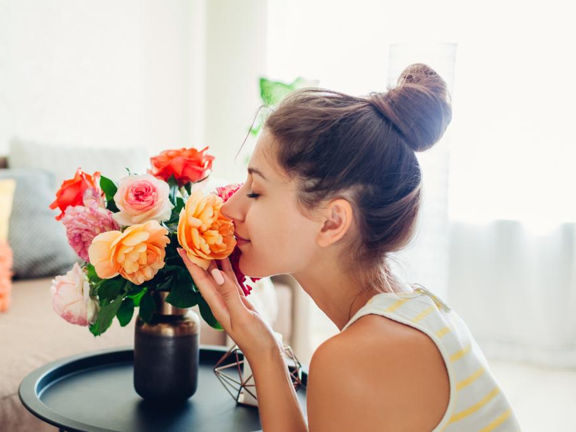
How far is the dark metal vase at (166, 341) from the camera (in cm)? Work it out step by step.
Endpoints: (166, 293), (164, 404)
True span ≈ 19.8 cm
Apparent span = √((166 - 164)² + (404 - 293)²) = 111 px
Focal length ≈ 670 px
Depth = focal length · true span / apparent span = 670 · 19.8 / 111 = 119.5 cm
